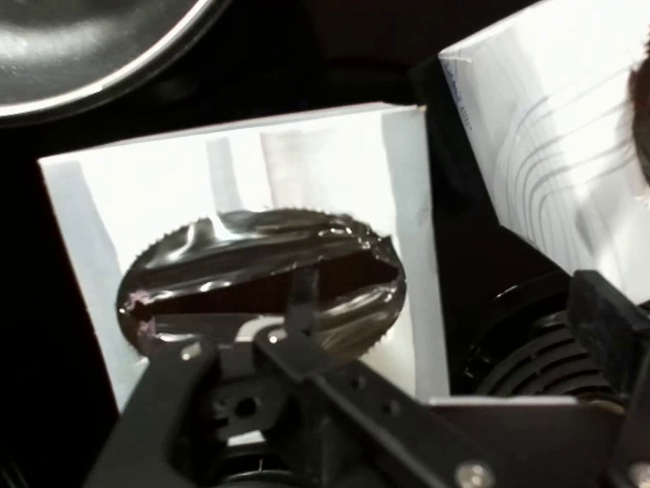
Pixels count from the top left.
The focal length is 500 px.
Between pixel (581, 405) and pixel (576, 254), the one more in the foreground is pixel (581, 405).
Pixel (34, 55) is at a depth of ten inches.
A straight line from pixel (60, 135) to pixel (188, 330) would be seven inches long.
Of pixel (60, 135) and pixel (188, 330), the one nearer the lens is pixel (188, 330).
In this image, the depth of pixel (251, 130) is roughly six inches.
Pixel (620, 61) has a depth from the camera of six inches.
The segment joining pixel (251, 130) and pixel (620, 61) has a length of four inches.
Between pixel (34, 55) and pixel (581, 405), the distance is eleven inches.
